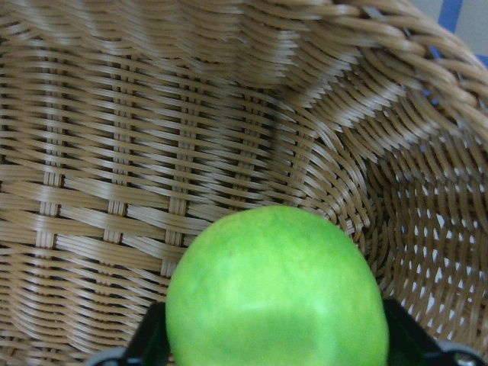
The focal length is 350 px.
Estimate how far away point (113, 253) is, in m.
0.19
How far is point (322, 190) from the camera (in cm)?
19.2
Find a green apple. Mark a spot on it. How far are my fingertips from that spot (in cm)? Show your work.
Where the fingertips would meet: pixel (271, 310), depth ≈ 16.0 cm
Green apple: pixel (273, 287), depth ≈ 11.8 cm
Forward = object depth - fingertip depth = 11.8 - 16.0 = -4.2 cm
Right of the fingertips ≈ -0.3 cm
Down from the fingertips ≈ -2.3 cm
Straight-line distance = √(forward² + right² + down²) = √((-4.2)² + (-0.3)² + (-2.3)²) = 4.8 cm
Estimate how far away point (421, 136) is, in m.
0.15
